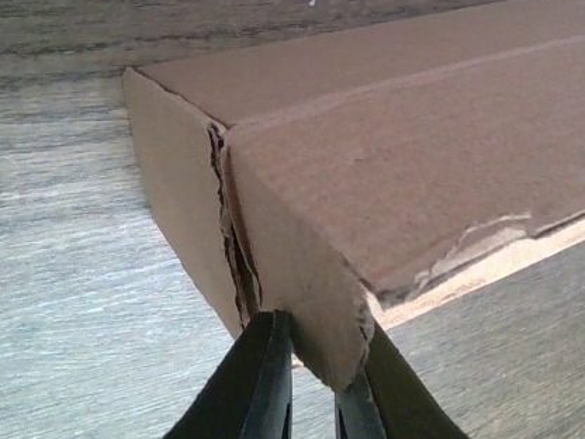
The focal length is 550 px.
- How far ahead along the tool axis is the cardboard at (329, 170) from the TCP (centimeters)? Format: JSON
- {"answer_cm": 1.0}
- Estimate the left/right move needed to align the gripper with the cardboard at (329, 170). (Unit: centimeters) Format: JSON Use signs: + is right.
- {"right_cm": 0.3}
